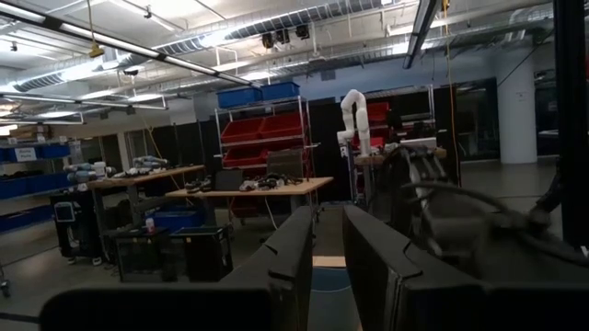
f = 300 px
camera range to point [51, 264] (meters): 3.45
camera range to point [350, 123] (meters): 2.68
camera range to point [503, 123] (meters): 4.55
